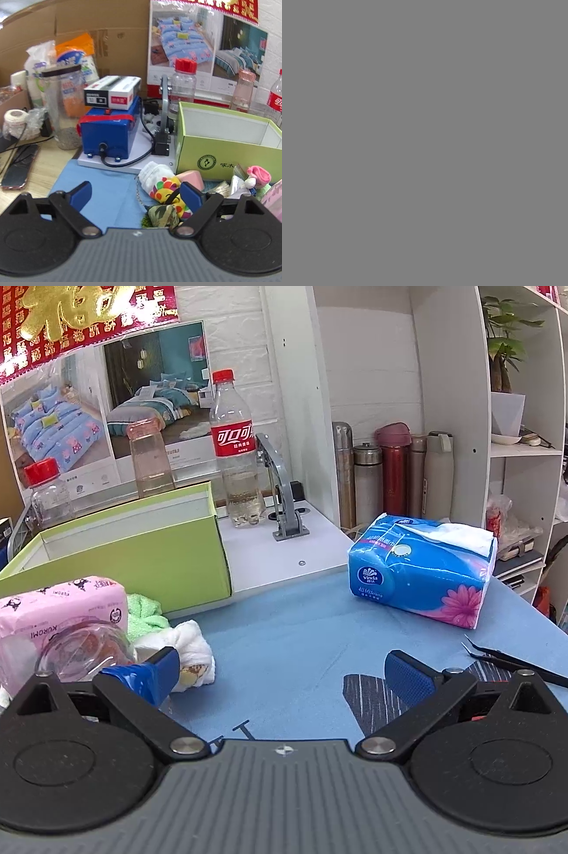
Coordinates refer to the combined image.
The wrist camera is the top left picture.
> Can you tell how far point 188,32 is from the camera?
393 mm.
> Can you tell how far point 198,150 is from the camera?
261 mm.
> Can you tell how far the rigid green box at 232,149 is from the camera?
249 mm.
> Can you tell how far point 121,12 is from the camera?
381 mm.
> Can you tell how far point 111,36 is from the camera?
430 mm.
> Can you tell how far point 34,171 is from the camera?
313 mm.
